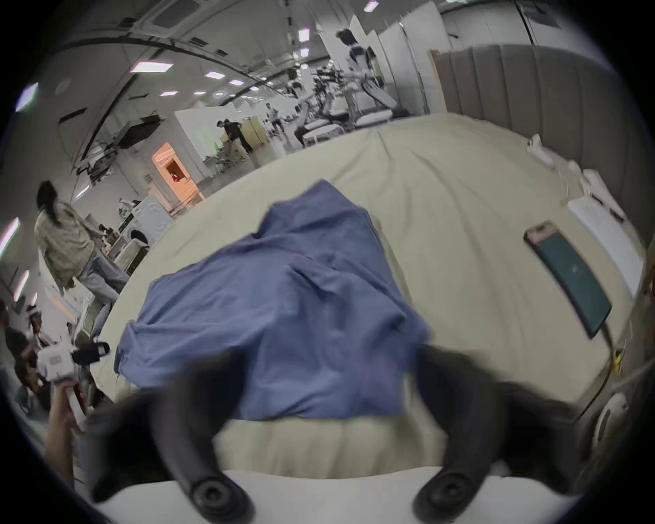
Operator: How far does the camera sit from the point at x=396, y=355? [centimeters] Digits only.
Robot: 14.2
Operator: The point at x=467, y=345 is how far from the camera? [centimeters] Digits only.
Robot: 13.2
Operator: Need the camera-distance difference: the point at x=326, y=96 minus the point at x=476, y=315. [centimeters] Digits only.
Robot: 341.8
Operator: Work out which of the point at x=173, y=152 and the point at x=333, y=170 is closer to the camera.
Robot: point at x=333, y=170
